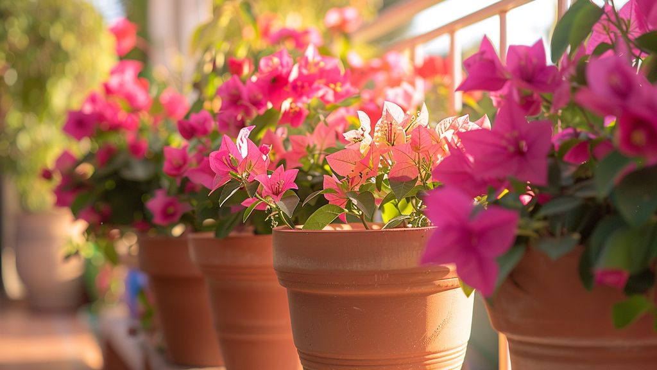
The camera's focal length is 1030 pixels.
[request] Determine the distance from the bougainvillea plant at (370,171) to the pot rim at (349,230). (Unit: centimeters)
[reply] 9.2 cm.
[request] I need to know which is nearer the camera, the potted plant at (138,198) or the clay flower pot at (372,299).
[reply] The clay flower pot.
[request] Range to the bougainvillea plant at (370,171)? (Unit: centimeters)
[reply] 115.0 cm.
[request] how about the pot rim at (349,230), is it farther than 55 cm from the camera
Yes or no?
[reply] Yes.
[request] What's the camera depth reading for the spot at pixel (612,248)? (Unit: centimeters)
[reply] 88.6 cm.
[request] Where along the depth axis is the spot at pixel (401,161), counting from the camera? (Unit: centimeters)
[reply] 111.7 cm.
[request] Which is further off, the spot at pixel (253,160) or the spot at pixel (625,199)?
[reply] The spot at pixel (253,160).
